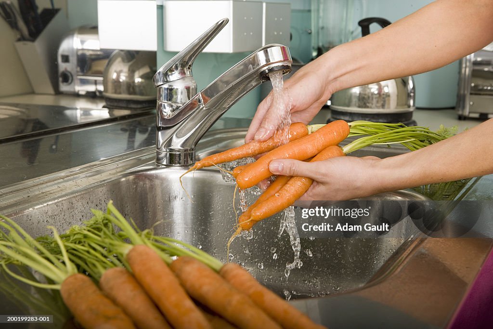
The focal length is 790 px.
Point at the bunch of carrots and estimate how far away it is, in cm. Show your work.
Location: (308, 151)
Opposite edges: (182, 185), (450, 131)
Size in pixels = √((450 − 182)² + (185 − 131)²) = 273 px
Real size ≈ 38.6 cm
Depth = focal length × real size ÷ size in pixels = 790 × 38.6 ÷ 273 = 111.7 cm
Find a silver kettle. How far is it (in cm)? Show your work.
Location: (376, 94)
Opposite edges: (371, 120), (387, 20)
Size in pixels = √((387 − 371)² + (120 − 20)²) = 101 px
Real size ≈ 21.2 cm
Depth = focal length × real size ÷ size in pixels = 790 × 21.2 ÷ 101 = 165.8 cm
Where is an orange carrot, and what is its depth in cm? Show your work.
Location: (250, 148)
Opposite edges: (187, 171), (307, 129)
Size in pixels = √((307 − 187)² + (171 − 129)²) = 127 px
Real size ≈ 18.3 cm
Depth = focal length × real size ÷ size in pixels = 790 × 18.3 ÷ 127 = 113.8 cm
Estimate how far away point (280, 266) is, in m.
1.15
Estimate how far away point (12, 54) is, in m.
1.22
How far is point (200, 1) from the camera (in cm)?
149.9
